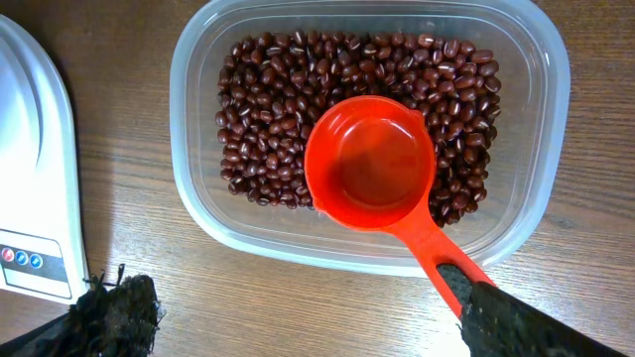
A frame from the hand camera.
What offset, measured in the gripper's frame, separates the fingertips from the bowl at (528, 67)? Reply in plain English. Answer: Roughly 8.2 centimeters to the right, 5.9 centimeters up and 5.8 centimeters forward.
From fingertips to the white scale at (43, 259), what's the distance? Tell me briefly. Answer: Roughly 26.8 centimeters.
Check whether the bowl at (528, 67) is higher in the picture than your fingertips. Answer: Yes.
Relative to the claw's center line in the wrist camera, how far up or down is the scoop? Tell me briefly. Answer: That's 1.5 centimeters up, gripper frame.
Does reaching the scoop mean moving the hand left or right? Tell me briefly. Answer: I'd say right.
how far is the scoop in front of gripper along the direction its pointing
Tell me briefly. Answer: 7.3 centimeters ahead.
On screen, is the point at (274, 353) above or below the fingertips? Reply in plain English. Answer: The point at (274, 353) appears below the fingertips in the photo.
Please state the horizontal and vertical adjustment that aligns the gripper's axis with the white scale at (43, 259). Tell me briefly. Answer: Move 21.6 centimeters to the left and 9.3 centimeters down.
